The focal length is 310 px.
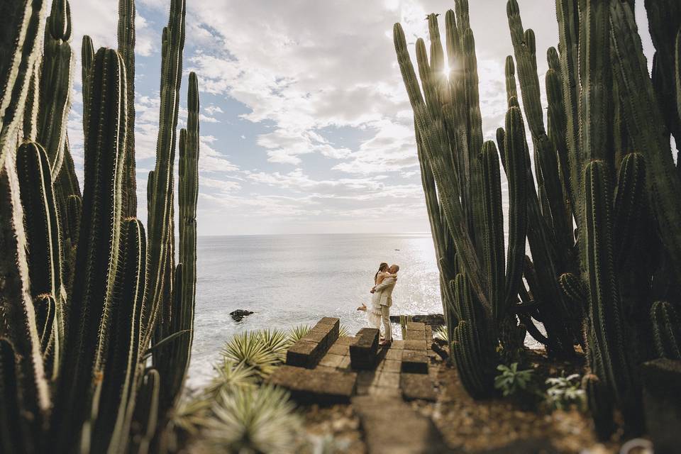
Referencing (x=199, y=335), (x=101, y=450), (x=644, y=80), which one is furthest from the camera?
(x=199, y=335)

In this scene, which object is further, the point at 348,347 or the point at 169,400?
the point at 348,347

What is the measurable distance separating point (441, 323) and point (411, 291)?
24981 millimetres

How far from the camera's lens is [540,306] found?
15.8ft

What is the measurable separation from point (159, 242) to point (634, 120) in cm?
602

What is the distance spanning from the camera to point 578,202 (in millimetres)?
3854

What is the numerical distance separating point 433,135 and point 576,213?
2.21 metres

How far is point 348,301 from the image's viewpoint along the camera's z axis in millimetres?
35344

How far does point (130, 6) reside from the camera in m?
4.65

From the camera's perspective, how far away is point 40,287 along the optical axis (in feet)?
10.2

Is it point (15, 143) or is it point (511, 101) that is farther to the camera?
point (511, 101)

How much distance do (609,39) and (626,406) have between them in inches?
155

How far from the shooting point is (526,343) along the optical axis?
673 inches

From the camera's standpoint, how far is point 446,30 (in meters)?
5.21

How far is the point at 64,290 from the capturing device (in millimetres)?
3639

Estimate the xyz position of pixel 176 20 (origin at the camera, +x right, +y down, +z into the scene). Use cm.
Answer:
(-255, -321, 475)

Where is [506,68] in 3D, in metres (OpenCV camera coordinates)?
(3.01, -2.87, 5.54)

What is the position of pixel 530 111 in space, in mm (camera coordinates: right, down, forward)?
(3193, -1940, 5152)

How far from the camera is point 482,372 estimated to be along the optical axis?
378cm

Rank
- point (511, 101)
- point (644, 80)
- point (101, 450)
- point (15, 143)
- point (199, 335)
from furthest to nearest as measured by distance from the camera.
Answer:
point (199, 335) > point (511, 101) > point (644, 80) > point (15, 143) > point (101, 450)

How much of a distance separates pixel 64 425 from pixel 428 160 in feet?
17.1

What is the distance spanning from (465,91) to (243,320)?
24.8 metres

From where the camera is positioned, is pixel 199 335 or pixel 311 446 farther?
pixel 199 335
